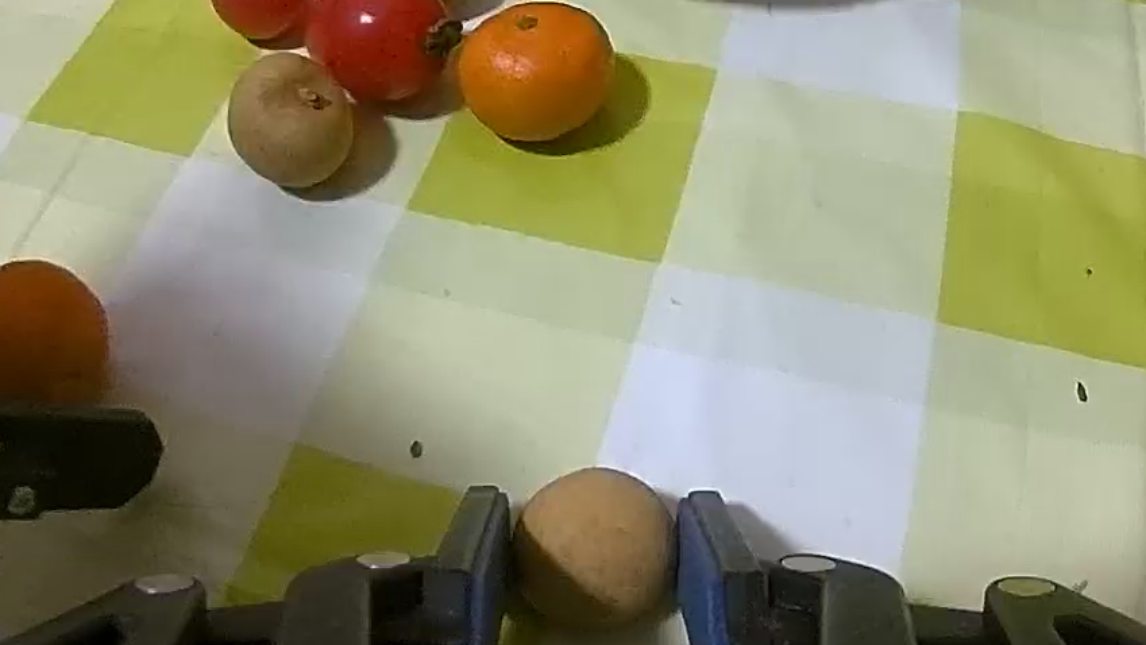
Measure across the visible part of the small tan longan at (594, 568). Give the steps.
Physical size ~ 2.3 cm
Opposite edges: (594, 467), (594, 630)
Size in pixels = 630 - 467 = 163 px
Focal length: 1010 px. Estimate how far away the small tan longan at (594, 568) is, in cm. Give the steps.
Distance from the camera = focal length * physical size / size in pixels = 1010 * 2.3 / 163 = 14.3 cm
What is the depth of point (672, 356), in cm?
18.7
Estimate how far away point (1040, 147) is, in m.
0.209
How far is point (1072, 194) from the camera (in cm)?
20.2
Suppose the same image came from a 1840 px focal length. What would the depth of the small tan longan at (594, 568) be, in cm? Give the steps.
Distance from the camera = focal length * physical size / size in pixels = 1840 * 2.3 / 163 = 26.0 cm
